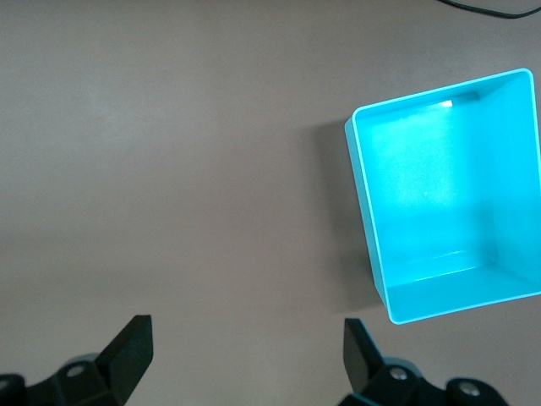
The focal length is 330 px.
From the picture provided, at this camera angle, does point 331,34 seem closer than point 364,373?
No

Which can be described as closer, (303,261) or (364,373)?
(364,373)

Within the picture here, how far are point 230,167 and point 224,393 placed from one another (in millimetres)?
422

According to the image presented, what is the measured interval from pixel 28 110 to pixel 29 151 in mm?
67

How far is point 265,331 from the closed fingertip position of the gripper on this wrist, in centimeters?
46.0

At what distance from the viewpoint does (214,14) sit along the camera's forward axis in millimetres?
506

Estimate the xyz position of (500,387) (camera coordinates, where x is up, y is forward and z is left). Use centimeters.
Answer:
(-34.2, 60.5, -42.4)

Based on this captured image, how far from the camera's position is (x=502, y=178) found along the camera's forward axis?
525 mm

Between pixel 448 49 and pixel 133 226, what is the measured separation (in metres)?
0.590

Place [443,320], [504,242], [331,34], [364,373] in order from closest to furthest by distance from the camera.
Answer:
[364,373], [331,34], [504,242], [443,320]

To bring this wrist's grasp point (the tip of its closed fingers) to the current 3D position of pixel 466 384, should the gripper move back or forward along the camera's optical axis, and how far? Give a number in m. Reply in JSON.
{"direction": "back", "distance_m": 0.068}

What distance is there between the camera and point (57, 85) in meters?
0.523

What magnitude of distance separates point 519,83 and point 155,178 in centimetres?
55.4

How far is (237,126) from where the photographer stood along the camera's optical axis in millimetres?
533

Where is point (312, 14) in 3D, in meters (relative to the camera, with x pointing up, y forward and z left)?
(0.295, 0.505, -0.062)

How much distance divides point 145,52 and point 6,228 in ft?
1.271

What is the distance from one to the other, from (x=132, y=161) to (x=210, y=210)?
0.497 ft

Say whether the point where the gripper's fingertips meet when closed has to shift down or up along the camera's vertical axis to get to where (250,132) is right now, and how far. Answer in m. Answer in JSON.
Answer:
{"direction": "up", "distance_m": 0.177}

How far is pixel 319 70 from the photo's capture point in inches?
20.41

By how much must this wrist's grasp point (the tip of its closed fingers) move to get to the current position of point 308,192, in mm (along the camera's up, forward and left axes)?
(80, 386, -70)

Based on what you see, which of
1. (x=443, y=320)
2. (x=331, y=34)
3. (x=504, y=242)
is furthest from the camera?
(x=443, y=320)

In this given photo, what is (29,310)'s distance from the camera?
0.586 metres

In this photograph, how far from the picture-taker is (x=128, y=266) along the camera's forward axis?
1.876ft

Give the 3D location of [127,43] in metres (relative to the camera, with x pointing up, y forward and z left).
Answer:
(0.254, 0.513, 0.230)

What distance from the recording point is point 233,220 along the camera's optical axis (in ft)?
1.830

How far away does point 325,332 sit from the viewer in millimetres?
590

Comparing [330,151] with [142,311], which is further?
[142,311]
